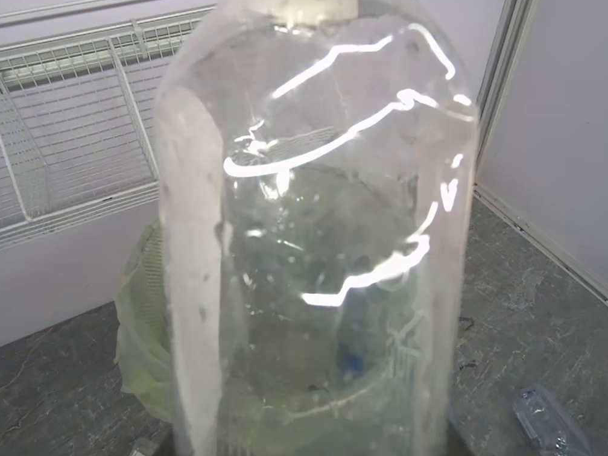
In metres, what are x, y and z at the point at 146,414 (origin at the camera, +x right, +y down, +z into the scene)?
(-0.210, 0.231, 0.557)

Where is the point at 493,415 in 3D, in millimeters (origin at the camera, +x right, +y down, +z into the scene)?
(250, 230, 551)

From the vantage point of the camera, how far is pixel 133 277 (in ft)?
1.134

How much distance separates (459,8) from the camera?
657mm

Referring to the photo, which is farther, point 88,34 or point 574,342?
point 574,342

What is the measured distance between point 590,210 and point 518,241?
4.95 inches

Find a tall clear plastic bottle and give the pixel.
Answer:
[318, 224]

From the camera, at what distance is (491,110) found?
32.17 inches

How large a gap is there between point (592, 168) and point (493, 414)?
428mm

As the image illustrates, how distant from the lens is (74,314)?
663mm

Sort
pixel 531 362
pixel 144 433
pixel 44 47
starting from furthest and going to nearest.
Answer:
pixel 531 362 > pixel 144 433 > pixel 44 47

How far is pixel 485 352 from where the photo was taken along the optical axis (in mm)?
611

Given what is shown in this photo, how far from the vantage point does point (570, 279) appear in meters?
0.698

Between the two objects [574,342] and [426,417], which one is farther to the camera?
[574,342]

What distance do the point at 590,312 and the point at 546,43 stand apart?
0.425 meters

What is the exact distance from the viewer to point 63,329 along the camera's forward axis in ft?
2.115

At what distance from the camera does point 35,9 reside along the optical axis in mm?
397

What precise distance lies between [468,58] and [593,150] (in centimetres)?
25.6
